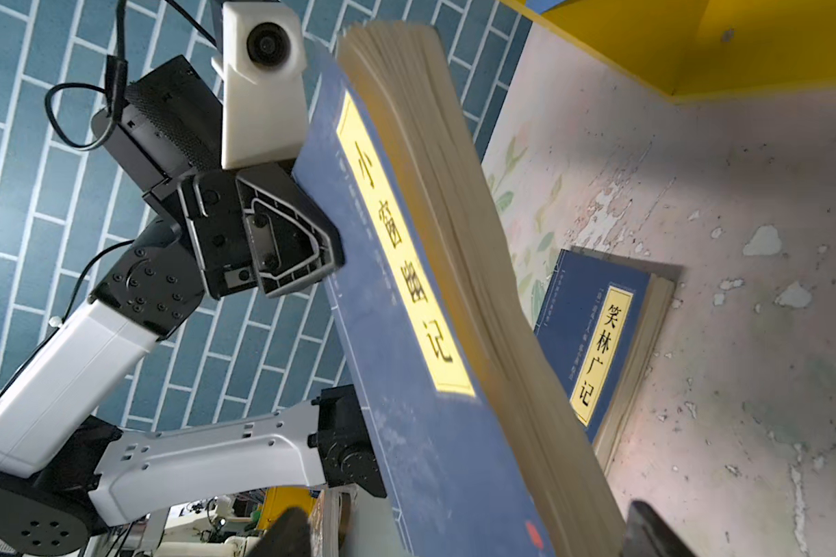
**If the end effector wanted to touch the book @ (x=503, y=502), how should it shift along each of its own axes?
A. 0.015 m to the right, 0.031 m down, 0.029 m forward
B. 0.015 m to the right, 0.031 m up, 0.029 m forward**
A

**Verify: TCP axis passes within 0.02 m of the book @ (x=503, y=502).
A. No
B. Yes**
A

